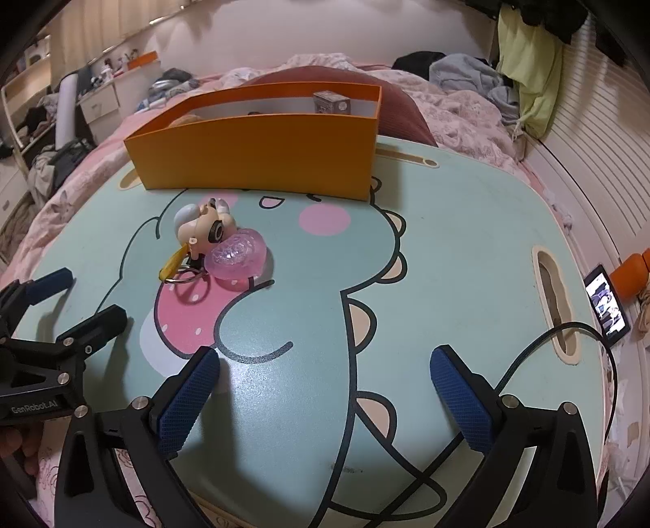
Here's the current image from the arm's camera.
please estimate depth for the pink charm near (x=238, y=258)
No need to be exact. Don't use digits. fourteen centimetres
What depth does the camera see the orange box near (x=260, y=150) at? No need to be exact. Don't use digits. sixteen centimetres
Is it point (x=393, y=159) or point (x=213, y=350) that's farther from the camera? point (x=393, y=159)
Estimate how far the pink charm near (x=238, y=258) lies from the orange box near (x=260, y=150) in the physical scene. No need to be exact. Don't use digits. eight centimetres
Find the distance between point (x=238, y=300) and the camera. No need to be exact. Don't use digits. thirteen centimetres
Which has the larger depth value, point (x=378, y=336) or point (x=148, y=191)? point (x=148, y=191)
